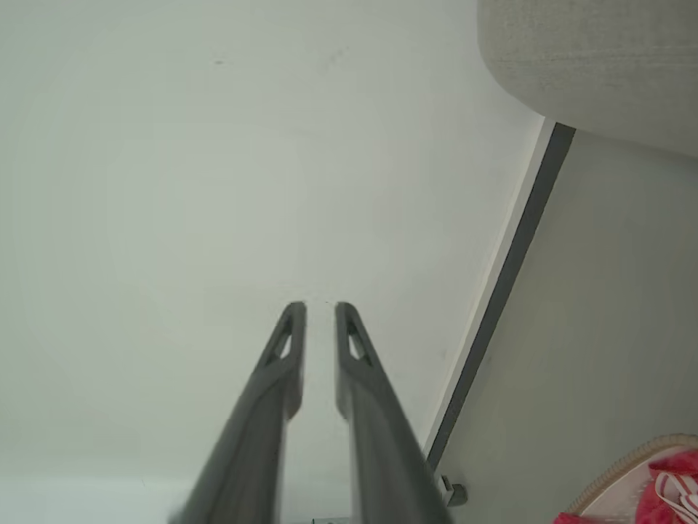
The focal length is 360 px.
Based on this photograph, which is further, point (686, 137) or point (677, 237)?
point (677, 237)

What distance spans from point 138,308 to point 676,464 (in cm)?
81.6

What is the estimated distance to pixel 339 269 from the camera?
701 millimetres

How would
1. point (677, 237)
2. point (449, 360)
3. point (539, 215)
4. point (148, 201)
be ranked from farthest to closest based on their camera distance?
point (449, 360) > point (539, 215) > point (148, 201) > point (677, 237)

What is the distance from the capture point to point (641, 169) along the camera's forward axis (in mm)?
525

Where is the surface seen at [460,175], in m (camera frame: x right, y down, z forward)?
(0.196, -0.152, 0.654)

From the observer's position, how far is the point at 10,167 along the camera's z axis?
1.720 ft

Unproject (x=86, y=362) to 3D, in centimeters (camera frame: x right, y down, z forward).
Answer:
(-57.2, 21.6, 70.9)

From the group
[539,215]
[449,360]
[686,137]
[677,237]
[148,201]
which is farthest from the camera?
[449,360]

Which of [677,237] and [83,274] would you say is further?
[83,274]

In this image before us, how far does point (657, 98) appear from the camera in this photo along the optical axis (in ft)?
0.66

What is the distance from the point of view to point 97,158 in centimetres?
54.5

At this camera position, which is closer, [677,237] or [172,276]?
[677,237]

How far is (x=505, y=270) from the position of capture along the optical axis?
74.8cm

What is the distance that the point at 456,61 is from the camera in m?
0.57

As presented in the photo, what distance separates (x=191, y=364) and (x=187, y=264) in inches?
9.92

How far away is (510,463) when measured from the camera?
28.93 inches

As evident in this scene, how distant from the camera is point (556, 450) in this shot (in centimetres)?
62.5

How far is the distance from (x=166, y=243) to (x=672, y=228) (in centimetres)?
76.7

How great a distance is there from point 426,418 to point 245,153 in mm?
796

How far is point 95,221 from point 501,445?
92.8 cm

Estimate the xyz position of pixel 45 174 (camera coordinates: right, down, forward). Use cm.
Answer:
(-49.1, -14.4, 54.0)

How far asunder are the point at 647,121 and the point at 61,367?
0.99 metres
